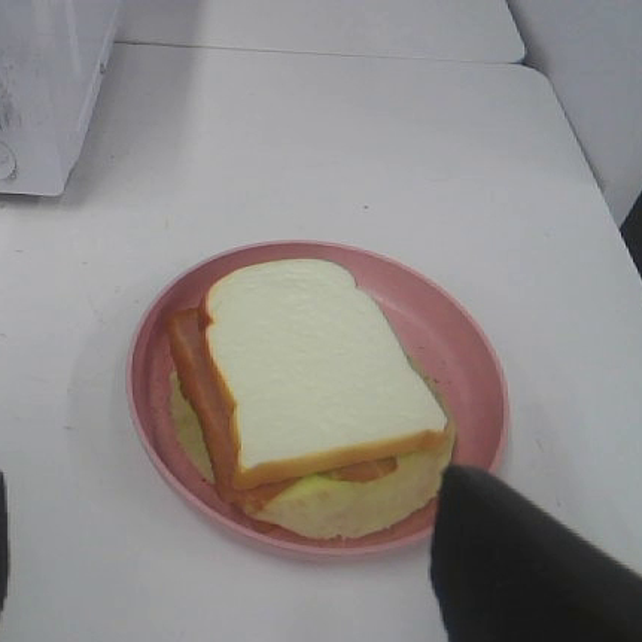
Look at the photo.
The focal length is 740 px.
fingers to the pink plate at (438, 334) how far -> 354 millimetres.
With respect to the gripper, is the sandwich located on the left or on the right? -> Right.
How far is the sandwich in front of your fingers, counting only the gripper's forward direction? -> 216 millimetres.
